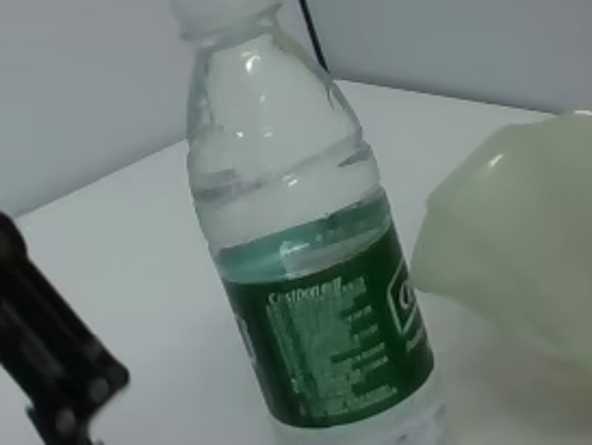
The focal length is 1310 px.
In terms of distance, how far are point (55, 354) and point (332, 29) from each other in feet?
2.030

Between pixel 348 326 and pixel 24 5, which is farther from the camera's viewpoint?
pixel 24 5

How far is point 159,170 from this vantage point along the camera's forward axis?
0.859 meters

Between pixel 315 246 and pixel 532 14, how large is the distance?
0.336 m

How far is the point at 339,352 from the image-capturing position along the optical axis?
1.358 feet

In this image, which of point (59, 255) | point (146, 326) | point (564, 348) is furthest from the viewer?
point (59, 255)

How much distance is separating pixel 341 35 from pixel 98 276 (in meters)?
0.281

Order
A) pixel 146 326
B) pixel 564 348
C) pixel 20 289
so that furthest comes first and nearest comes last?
pixel 146 326 > pixel 564 348 > pixel 20 289

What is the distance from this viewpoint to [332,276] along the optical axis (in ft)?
1.333

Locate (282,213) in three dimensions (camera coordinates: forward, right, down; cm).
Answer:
(40.2, -0.4, -0.3)

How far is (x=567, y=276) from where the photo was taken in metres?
0.503

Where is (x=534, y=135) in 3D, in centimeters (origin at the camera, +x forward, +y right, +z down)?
(53.1, 9.6, -3.5)

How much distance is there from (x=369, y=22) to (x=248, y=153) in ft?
1.549

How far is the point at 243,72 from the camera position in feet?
1.312

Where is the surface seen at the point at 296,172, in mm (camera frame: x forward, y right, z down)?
(400, 0, -15)

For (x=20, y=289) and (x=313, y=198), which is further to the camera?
(x=313, y=198)

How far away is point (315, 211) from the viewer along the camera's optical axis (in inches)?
15.83

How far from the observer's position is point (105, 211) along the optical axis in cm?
81.1

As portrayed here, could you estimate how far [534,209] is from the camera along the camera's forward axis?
1.685 feet

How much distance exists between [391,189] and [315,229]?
0.295m

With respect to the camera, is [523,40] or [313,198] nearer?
[313,198]

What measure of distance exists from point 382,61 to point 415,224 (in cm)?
24.9

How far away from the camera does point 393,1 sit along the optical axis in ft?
2.679
